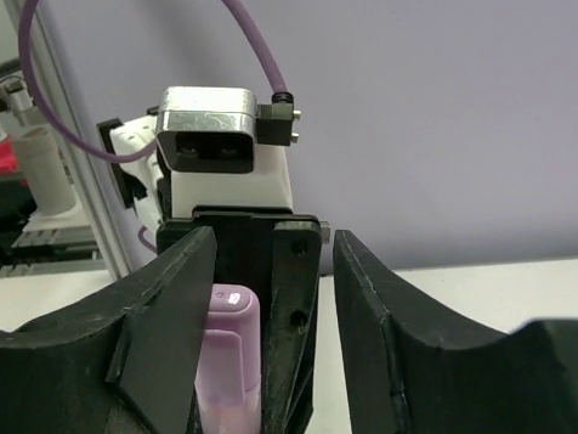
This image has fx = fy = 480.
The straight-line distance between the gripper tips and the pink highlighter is 4.2 cm.
